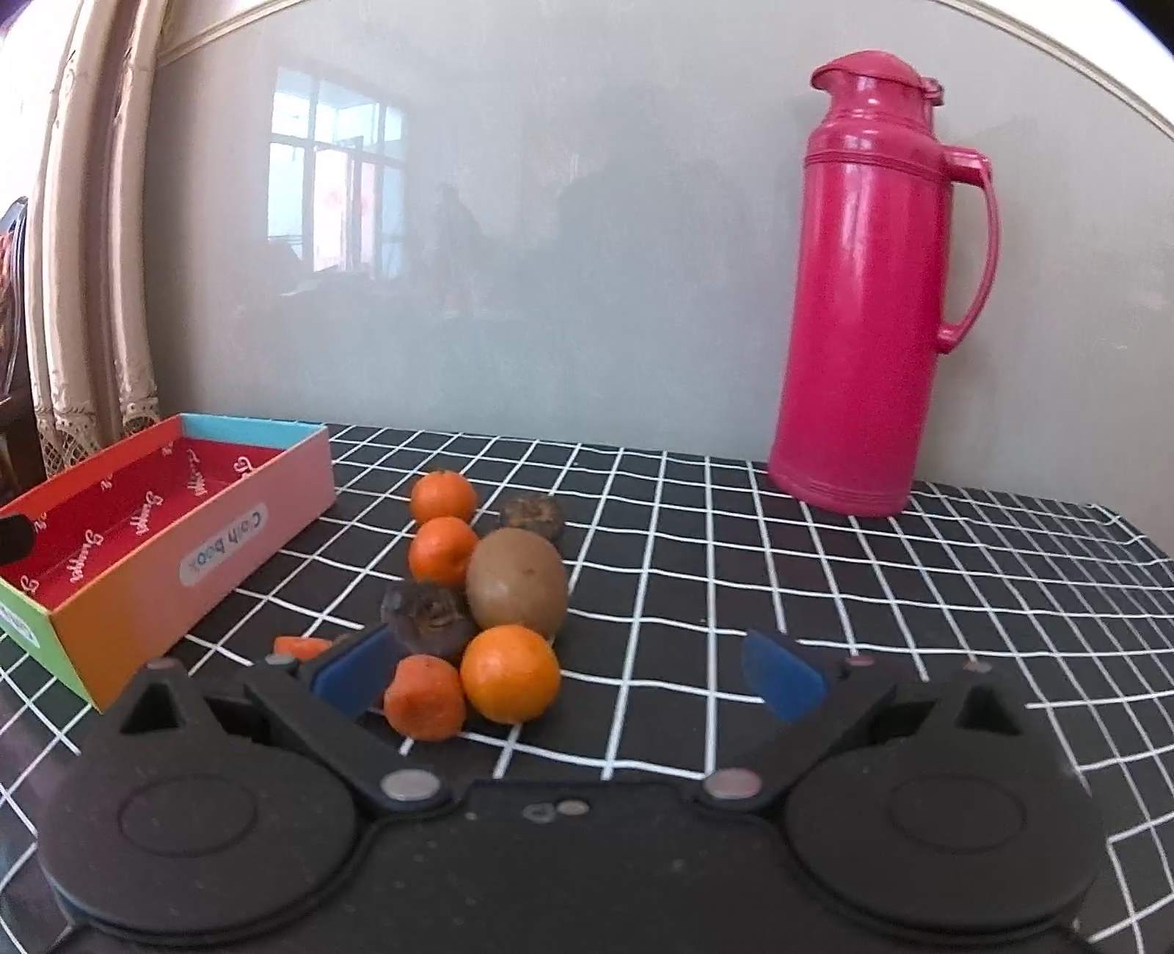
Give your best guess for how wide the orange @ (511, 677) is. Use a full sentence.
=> The orange @ (511, 677) has a width of 3.7 cm.
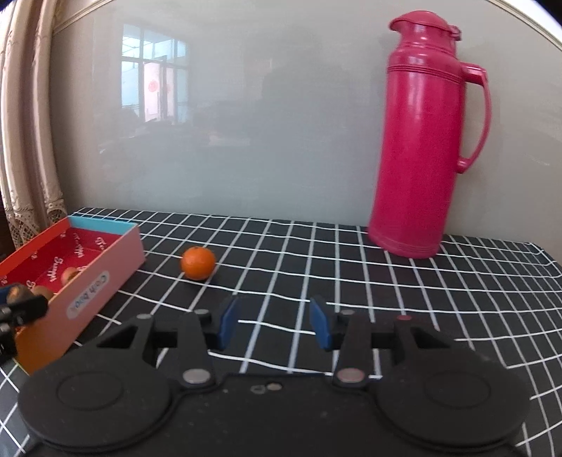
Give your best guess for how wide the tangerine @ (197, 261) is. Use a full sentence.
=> The tangerine @ (197, 261) has a width of 4.2 cm.
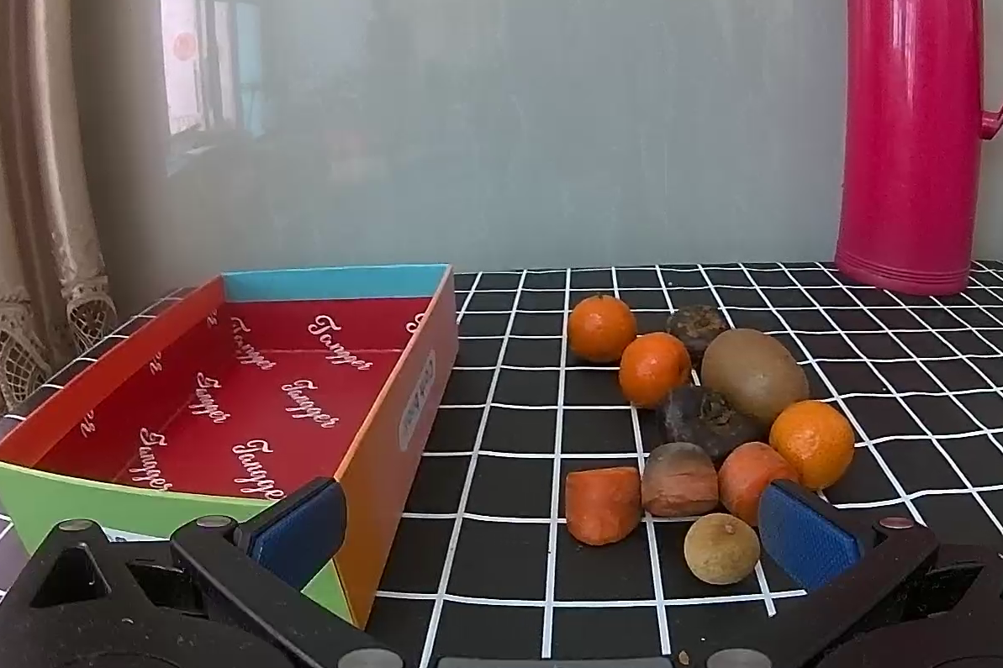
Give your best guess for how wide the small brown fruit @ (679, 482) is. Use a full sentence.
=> The small brown fruit @ (679, 482) has a width of 2.9 cm.
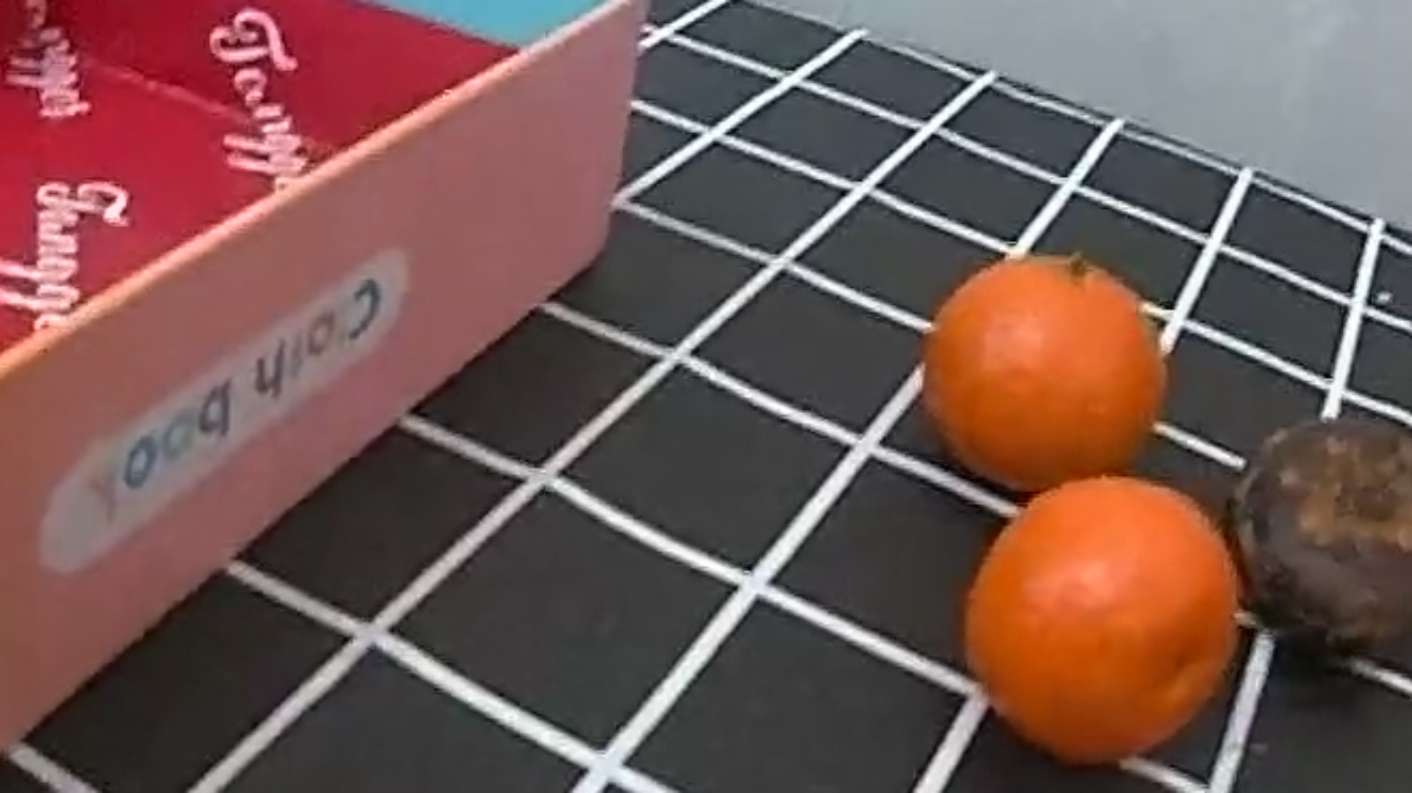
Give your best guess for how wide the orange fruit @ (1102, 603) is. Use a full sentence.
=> The orange fruit @ (1102, 603) has a width of 3.8 cm.
